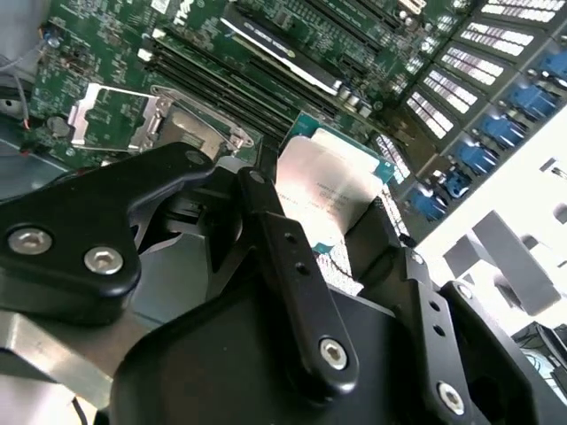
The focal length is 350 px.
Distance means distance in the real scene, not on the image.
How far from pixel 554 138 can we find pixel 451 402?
16.0 cm

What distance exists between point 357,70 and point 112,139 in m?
0.235

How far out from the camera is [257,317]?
0.238ft

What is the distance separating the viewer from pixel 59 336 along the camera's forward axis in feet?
0.198

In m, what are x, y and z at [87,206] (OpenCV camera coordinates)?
(-0.042, -0.001, 0.075)

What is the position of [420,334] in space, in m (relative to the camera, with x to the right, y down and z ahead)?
(0.032, 0.029, 0.082)

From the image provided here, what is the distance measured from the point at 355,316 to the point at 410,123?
0.223 metres

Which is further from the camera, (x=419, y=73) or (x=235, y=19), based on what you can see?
(x=419, y=73)

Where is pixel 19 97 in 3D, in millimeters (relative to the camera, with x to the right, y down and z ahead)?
(-248, -106, 327)

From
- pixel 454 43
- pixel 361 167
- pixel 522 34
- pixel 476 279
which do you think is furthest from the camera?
pixel 476 279

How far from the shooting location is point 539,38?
190 mm

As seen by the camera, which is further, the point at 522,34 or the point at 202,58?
the point at 202,58

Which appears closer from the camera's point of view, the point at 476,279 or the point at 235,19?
the point at 235,19

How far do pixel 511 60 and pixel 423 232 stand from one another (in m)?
0.112

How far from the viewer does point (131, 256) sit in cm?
7.0

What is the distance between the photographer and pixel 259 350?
0.066 meters

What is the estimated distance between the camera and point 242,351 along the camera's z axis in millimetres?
64

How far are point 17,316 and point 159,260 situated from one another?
0.930ft

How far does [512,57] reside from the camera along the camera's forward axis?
203 mm

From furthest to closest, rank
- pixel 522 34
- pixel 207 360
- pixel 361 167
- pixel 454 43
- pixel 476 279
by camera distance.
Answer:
pixel 476 279, pixel 454 43, pixel 522 34, pixel 361 167, pixel 207 360

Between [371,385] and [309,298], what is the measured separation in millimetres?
21

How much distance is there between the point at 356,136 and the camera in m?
0.328

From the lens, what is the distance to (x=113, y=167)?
0.090 metres
